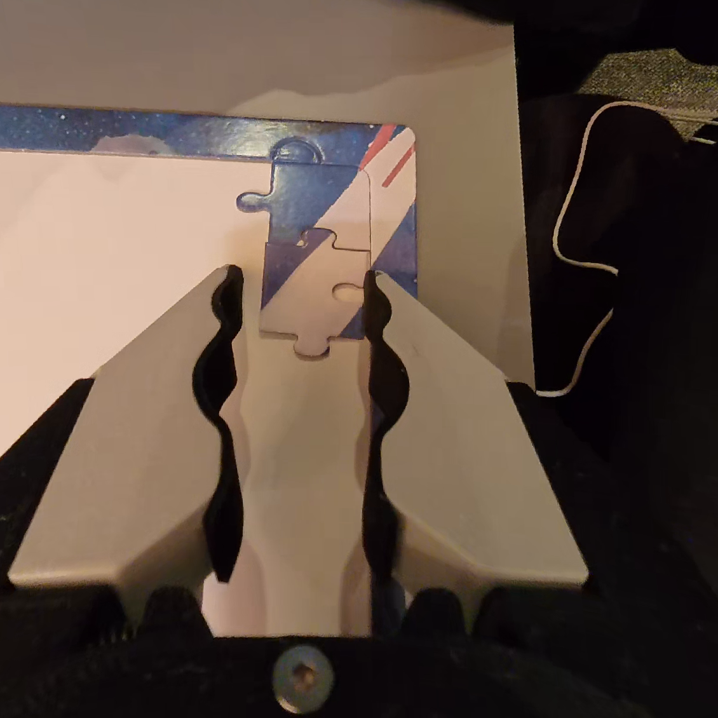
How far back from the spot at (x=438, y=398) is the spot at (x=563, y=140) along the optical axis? 163 mm.
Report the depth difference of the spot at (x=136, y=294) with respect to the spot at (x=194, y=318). 39 mm.
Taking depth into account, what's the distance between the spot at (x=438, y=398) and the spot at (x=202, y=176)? 108 mm.
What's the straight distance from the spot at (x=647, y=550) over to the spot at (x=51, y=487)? 82 mm.
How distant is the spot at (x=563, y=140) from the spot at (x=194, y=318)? 224 mm.
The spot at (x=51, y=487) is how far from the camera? 71 mm.
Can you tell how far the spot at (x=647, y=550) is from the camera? 72 mm.
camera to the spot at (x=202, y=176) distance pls 153 mm.
